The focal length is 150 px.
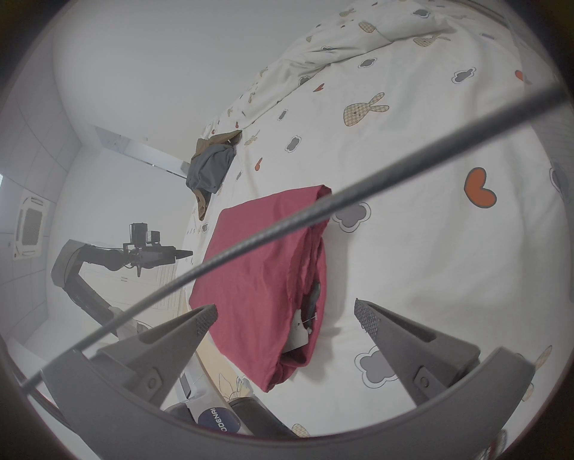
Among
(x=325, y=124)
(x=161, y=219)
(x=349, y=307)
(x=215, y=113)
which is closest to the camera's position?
(x=349, y=307)

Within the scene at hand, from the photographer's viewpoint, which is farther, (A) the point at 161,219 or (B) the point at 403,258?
(A) the point at 161,219

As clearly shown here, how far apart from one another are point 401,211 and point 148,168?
372.7cm

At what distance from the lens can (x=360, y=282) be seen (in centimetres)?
14.8

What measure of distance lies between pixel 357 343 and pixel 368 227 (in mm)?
123

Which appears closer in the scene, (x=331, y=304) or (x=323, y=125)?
(x=331, y=304)

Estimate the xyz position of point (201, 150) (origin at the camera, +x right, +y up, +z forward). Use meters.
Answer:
(-0.433, 0.406, 0.674)

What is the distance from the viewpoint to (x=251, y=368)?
133 millimetres

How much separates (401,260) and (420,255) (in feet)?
0.061

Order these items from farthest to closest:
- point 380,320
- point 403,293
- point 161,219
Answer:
point 161,219 → point 403,293 → point 380,320

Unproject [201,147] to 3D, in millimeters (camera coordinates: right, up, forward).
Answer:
(-432, 421, 674)

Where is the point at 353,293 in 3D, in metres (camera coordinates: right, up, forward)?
(0.071, -0.067, 0.150)

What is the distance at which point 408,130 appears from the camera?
0.140m

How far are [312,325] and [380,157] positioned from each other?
214 mm

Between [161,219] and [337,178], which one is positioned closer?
[337,178]

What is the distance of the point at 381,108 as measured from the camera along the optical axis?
0.573 ft

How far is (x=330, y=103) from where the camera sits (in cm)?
26.4

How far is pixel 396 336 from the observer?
0.170ft

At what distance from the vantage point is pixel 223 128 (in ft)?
3.079

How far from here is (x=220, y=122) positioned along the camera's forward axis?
98.4 cm

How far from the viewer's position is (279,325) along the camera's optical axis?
14.5 cm

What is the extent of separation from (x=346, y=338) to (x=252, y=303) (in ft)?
0.370

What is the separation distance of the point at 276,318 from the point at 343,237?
0.118m
